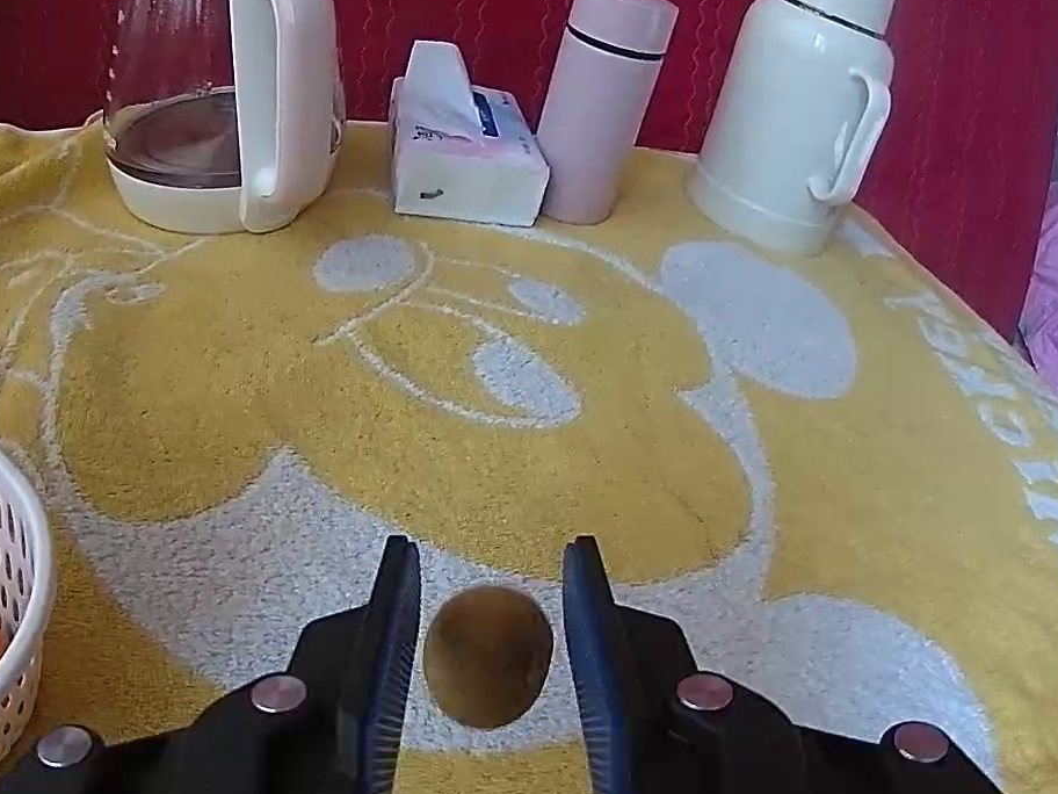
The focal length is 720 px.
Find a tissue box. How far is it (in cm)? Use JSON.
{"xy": [477, 178], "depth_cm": 42.5}
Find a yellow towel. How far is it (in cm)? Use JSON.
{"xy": [805, 461], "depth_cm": 32.1}
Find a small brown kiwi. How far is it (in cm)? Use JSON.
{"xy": [490, 639], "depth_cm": 12.3}
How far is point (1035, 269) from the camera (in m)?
1.139
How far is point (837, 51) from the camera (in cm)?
41.4
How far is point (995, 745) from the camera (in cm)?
20.4
